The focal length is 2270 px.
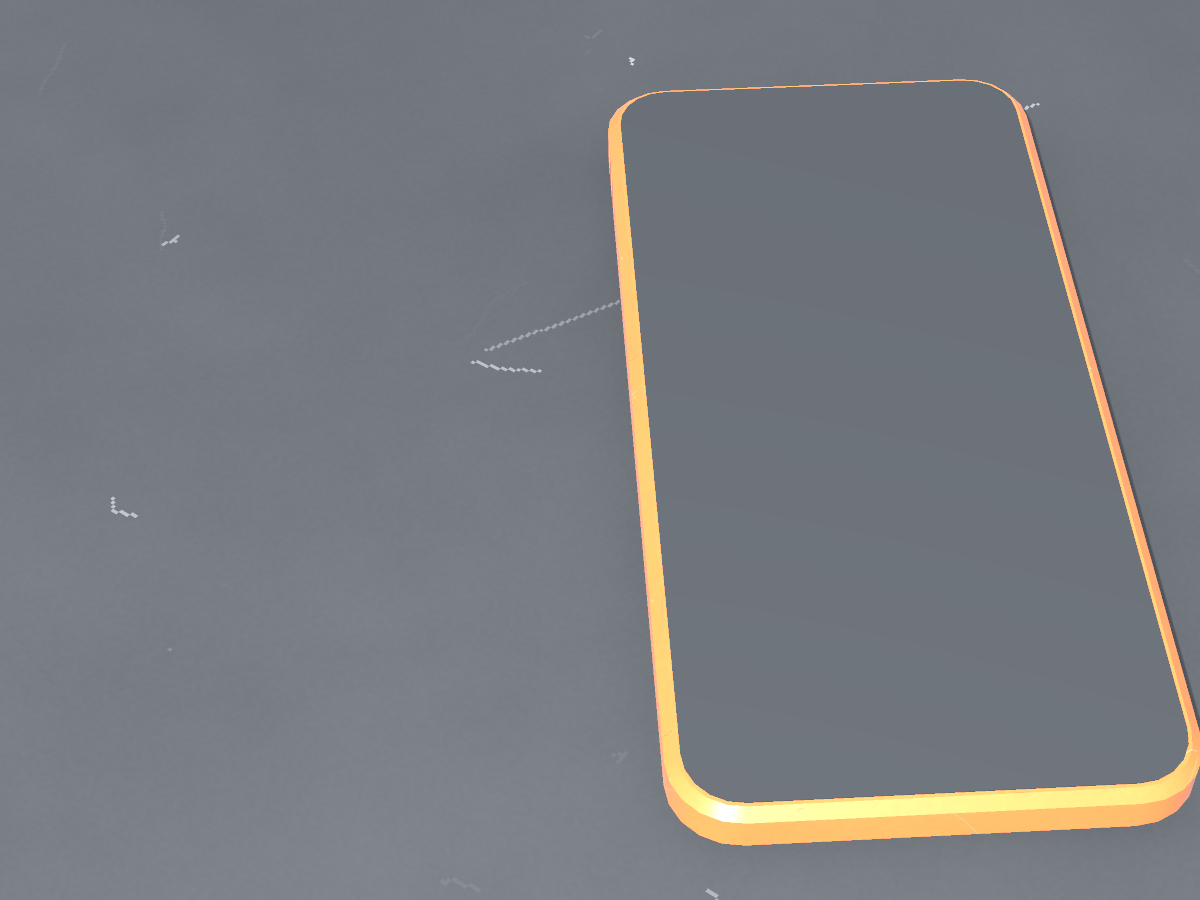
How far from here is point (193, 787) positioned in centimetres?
29.0

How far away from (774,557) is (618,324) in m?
0.06

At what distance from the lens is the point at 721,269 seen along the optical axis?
342 millimetres

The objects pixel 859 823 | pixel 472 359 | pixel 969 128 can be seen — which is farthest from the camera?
pixel 969 128

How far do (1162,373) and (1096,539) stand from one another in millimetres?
43

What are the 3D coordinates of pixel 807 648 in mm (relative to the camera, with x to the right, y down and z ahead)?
(27, 26, 294)

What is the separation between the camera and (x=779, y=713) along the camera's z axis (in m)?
0.29

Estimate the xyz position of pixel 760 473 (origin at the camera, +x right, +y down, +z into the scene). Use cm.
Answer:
(2.2, 0.3, 31.4)

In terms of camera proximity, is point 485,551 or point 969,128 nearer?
point 485,551

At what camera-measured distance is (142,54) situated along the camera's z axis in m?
0.39

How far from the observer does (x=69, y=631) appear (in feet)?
1.01

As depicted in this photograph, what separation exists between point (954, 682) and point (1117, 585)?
0.03 meters

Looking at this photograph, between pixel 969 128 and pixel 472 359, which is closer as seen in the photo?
pixel 472 359

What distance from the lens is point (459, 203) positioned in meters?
0.36

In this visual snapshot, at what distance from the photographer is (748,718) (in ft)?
0.94

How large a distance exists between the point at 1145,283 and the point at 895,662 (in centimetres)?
9.2

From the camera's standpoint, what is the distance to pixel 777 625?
0.972 ft

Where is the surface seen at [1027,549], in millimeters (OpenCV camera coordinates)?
(58, 13, 305)

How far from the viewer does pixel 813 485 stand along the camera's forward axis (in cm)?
31.3

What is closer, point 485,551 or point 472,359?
point 485,551

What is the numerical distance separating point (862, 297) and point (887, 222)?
0.057ft

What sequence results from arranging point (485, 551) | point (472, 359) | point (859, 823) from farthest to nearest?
point (472, 359)
point (485, 551)
point (859, 823)

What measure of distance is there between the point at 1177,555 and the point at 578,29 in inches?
5.71
